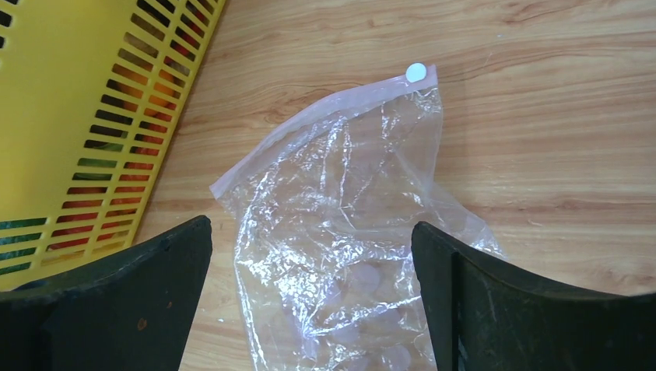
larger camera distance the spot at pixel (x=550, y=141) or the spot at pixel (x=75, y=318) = The spot at pixel (x=550, y=141)
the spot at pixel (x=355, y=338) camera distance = 31.6 cm
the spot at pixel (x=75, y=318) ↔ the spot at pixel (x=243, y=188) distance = 30.5 cm
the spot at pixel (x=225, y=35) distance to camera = 39.4 cm
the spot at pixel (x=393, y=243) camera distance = 31.1 cm
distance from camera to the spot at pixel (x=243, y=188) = 36.8 cm
